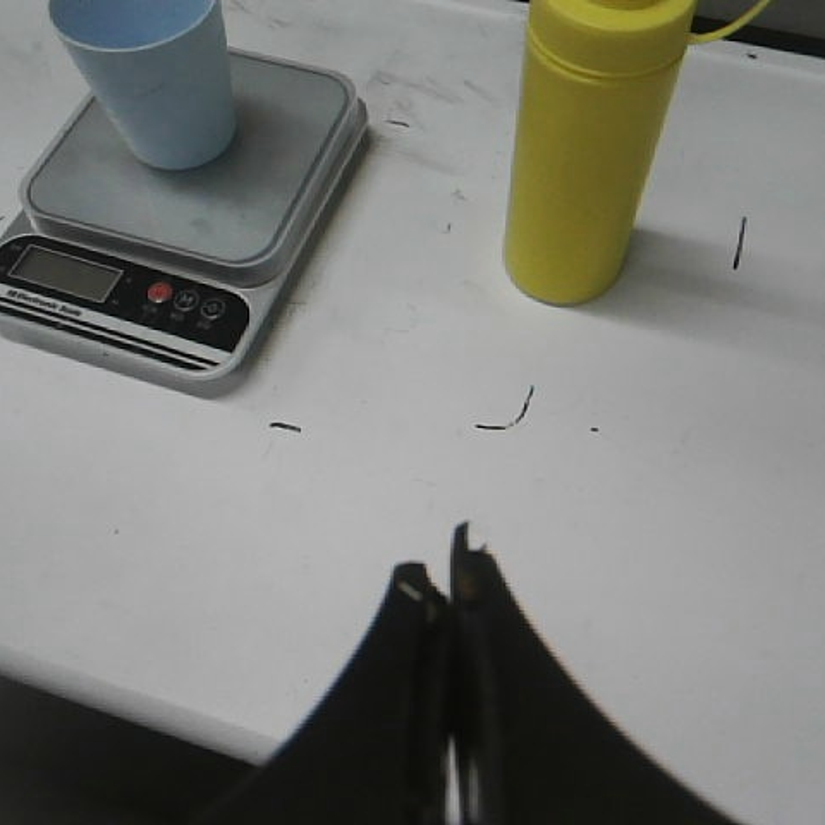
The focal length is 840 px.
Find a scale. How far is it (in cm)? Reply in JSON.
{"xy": [140, 270], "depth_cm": 42.6}
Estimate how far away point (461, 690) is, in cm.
9.1
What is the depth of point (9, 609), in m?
0.362
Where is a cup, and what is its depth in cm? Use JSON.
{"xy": [152, 59], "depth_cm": 36.6}
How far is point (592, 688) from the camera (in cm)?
34.7
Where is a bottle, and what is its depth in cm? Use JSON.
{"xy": [602, 59], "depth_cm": 30.7}
